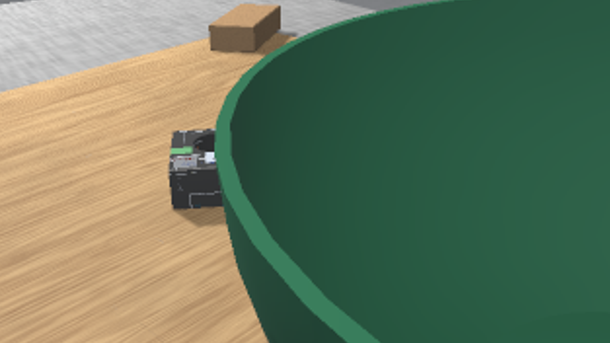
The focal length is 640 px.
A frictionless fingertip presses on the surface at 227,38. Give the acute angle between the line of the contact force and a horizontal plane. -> Roughly 0 deg.
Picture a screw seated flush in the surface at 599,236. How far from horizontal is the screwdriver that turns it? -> Roughly 44 deg.
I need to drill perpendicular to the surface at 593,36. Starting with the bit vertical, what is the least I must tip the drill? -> Roughly 77 deg.
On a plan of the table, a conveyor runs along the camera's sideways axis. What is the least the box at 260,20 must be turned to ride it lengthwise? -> Roughly 76 deg.
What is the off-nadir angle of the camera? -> Roughly 63 deg.
